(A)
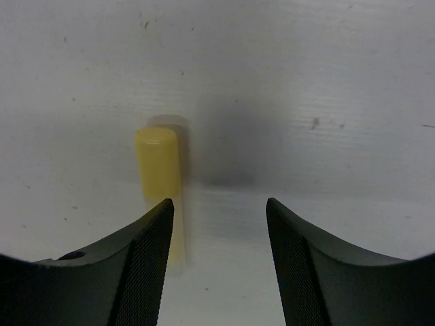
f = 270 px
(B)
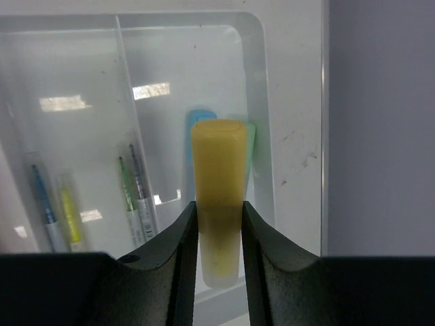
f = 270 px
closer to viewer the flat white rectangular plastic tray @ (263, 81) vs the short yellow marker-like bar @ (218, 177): the short yellow marker-like bar
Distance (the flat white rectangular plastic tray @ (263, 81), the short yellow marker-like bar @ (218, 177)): 5.1 in
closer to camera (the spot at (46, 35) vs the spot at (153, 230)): the spot at (46, 35)
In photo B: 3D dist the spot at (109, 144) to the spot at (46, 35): 3.2 in
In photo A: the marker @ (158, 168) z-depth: 6.0 in
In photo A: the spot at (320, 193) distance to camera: 6.6 in
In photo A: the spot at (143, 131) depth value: 5.8 in
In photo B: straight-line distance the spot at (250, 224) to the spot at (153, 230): 5.9 in
